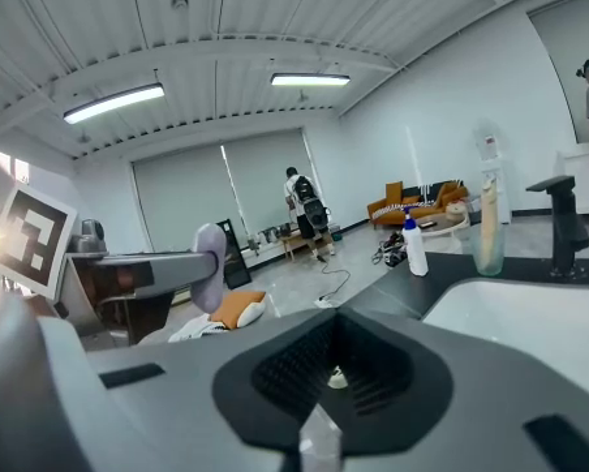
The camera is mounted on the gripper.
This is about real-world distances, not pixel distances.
Prompt: I'd like to know the distance between pixel (364, 176) and pixel (361, 275).
Response: 2.63m

Prompt: distance from camera to pixel (361, 275)?
Response: 1.98m

Prompt: How far from the camera would you say pixel (253, 174) is?
Response: 3.60m

Prompt: whats closer to the camera pixel (241, 273) or pixel (491, 142)
Response: pixel (491, 142)

Prompt: Which is closest to the camera between pixel (364, 176) and pixel (418, 140)?
Response: pixel (418, 140)

Prompt: Let me know the depth of pixel (439, 179).
Response: 2.34m

